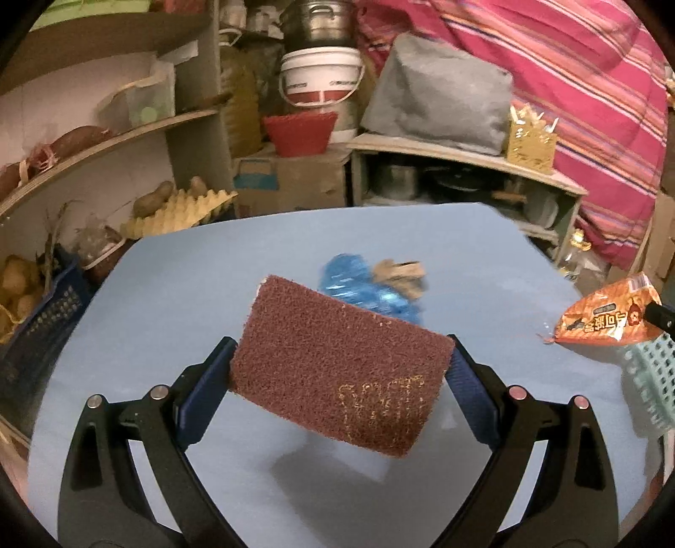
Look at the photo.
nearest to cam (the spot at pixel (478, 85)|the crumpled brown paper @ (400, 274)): The crumpled brown paper @ (400, 274)
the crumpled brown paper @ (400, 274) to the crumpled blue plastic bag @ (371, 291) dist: 4 centimetres
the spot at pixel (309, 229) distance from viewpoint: 38 centimetres
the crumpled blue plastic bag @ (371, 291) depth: 22 centimetres
